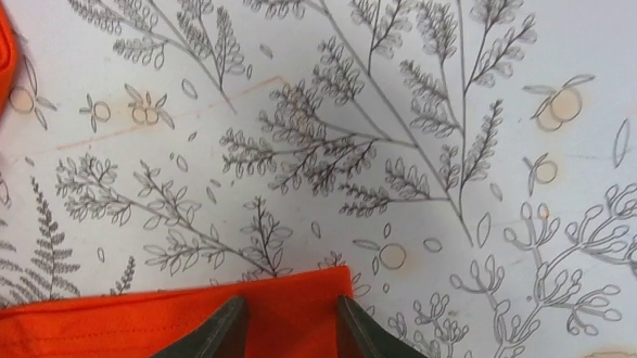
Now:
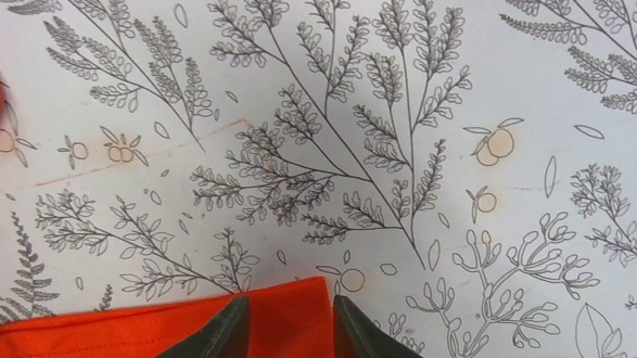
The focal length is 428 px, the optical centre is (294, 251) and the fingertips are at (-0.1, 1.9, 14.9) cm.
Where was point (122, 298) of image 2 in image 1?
[145, 272]
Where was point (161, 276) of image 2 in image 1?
[186, 248]
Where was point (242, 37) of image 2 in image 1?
out of view
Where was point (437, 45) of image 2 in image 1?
out of view
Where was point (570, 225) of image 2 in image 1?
out of view
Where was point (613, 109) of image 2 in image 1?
out of view
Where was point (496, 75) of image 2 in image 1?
[565, 25]
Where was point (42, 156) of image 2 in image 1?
[63, 117]
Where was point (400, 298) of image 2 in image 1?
[444, 277]
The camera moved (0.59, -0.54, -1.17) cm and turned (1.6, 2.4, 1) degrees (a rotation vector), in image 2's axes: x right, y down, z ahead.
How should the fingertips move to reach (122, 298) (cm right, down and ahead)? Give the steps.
Match in image 1: (145, 272)
Lens distortion: small
Corrected for the turn = (145, 272) rotated by (-1.6, -2.4, -1) degrees = (125, 287)
Disparity in y = 287 - 298 = -11 px
Pixels from centre = 287 - 251 = 36 px
Depth = (focal length × move down - pixels from centre × move ahead) / disparity = (428 × (-0.54) - 36 × (-1.17)) / (-11) = (-231.12 - (-42.12)) / (-11) = -189 / (-11) = 17.2 cm
Right of the camera = (x - centre x) × depth / focal length = (122 - 294) × 17.2 / 428 = -6.9 cm
Down from the camera = (y - centre y) × depth / focal length = (298 - 251) × 17.2 / 428 = 1.9 cm
From the fingertips = (right, down, depth) - fingertips = (-6.9, 1.9, 17.2) - (-0.1, 1.9, 14.9) = (-6.8, 0.0, 2.3) cm
Would the fingertips close on that exact spot? no
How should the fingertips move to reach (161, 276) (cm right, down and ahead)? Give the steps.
Match in image 1: (186, 248)
Lens distortion: small
Corrected for the turn = (186, 248) rotated by (-1.6, -2.4, -1) degrees = (167, 262)
Disparity in y = 262 - 276 = -14 px
Pixels from centre = 262 - 251 = 11 px
Depth = (focal length × move down - pixels from centre × move ahead) / disparity = (428 × (-0.54) - 11 × (-1.17)) / (-14) = (-231.12 - (-12.87)) / (-14) = -218.25 / (-14) = 15.6 cm
Right of the camera = (x - centre x) × depth / focal length = (161 - 294) × 15.6 / 428 = -4.8 cm
Down from the camera = (y - centre y) × depth / focal length = (276 - 251) × 15.6 / 428 = 0.9 cm
From the fingertips = (right, down, depth) - fingertips = (-4.8, 0.9, 15.6) - (-0.1, 1.9, 14.9) = (-4.7, -1.0, 0.7) cm
Would the fingertips close on that exact spot? maybe
